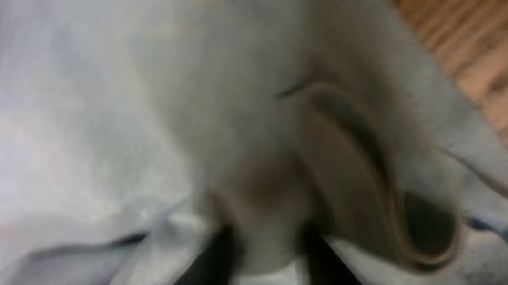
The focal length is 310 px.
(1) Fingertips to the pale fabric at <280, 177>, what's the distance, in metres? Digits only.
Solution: 0.022
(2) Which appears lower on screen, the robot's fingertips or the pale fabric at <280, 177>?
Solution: the robot's fingertips
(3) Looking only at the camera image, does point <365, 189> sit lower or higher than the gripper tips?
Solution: higher
